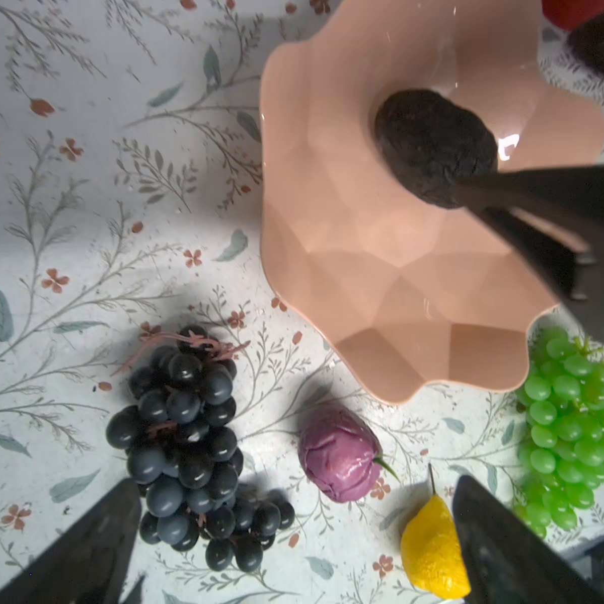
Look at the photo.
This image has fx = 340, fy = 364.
Query: Choose whichever is farther from the gripper's fingertips, the purple fruit at (338, 452) or the lemon.
(A) the lemon (B) the purple fruit
Result: A
Query: Hey, in this wrist-cam shot, is the purple fruit at (338, 452) down or up from the dark bumpy avocado?
(A) down (B) up
Result: A
Query: With the gripper held still, toward which side of the image should the dark bumpy avocado be moved to come in line with it?
(A) right (B) left
Result: B
Query: What 3D move in camera directions (left/right, up/down, forward/back) takes the lemon at (431, 554) to the position of the peach-pink fruit bowl at (386, 272)?
(A) 2.9 cm right / 19.4 cm up / 1.4 cm forward (B) 2.9 cm right / 19.4 cm down / 1.4 cm forward (C) 2.9 cm left / 19.4 cm down / 1.4 cm forward (D) 2.9 cm left / 19.4 cm up / 1.4 cm forward
Result: D
